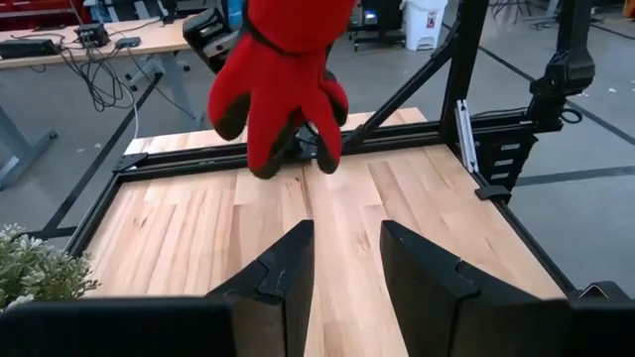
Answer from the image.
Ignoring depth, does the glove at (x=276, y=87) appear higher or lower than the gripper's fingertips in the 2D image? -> Higher
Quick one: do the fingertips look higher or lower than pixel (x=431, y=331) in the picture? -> Higher
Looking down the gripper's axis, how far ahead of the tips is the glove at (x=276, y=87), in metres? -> 0.124 m
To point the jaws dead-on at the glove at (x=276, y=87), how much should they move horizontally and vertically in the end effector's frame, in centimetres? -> Left by 4.0 cm and up by 4.1 cm
